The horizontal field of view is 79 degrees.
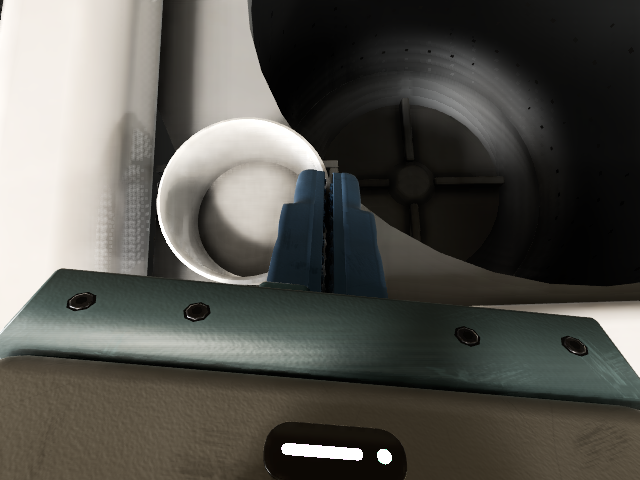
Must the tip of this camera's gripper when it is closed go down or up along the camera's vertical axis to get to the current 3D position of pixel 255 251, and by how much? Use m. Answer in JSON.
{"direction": "down", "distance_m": 0.026}

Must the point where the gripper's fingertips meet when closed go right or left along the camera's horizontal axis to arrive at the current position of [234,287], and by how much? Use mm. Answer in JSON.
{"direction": "left", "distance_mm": 20}

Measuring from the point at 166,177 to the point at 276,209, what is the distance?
0.183 ft

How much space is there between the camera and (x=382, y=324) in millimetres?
73

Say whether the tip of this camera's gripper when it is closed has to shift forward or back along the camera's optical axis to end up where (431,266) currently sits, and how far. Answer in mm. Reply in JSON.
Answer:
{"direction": "forward", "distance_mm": 80}

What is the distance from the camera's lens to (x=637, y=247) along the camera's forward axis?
42.7cm

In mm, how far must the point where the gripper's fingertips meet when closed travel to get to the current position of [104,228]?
106

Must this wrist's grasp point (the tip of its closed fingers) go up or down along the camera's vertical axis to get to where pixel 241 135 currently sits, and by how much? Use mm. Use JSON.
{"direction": "up", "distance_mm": 29}

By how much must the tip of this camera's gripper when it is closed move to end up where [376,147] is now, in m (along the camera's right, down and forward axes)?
(0.104, -0.155, 0.571)

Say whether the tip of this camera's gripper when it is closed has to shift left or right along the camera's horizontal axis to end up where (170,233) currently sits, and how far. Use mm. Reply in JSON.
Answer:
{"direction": "left", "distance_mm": 65}

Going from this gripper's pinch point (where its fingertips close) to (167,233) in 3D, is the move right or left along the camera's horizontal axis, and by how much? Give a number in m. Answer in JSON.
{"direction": "left", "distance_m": 0.066}

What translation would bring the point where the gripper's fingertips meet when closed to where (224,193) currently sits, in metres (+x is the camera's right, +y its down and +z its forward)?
(-0.052, -0.004, 0.040)

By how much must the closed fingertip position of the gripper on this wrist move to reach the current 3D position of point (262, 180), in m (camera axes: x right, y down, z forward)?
(-0.033, -0.011, 0.041)

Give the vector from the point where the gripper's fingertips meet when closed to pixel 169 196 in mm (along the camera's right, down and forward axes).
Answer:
(-68, 1, 7)

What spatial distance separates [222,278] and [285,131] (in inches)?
2.71

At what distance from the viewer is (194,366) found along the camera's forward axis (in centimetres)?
6.3

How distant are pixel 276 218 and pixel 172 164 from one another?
0.184ft

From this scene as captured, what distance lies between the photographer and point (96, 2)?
0.197 m

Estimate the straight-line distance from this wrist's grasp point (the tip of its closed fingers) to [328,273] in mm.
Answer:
55

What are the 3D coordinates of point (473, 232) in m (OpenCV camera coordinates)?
(0.280, -0.014, 0.708)
